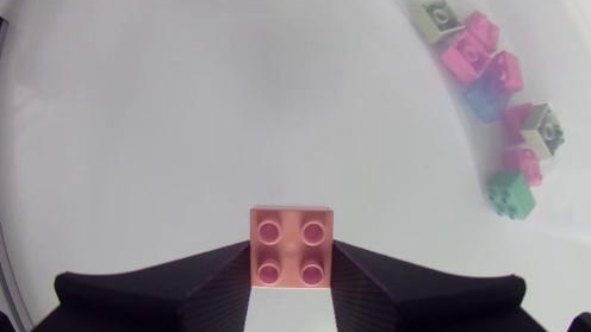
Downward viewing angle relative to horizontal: 82 deg
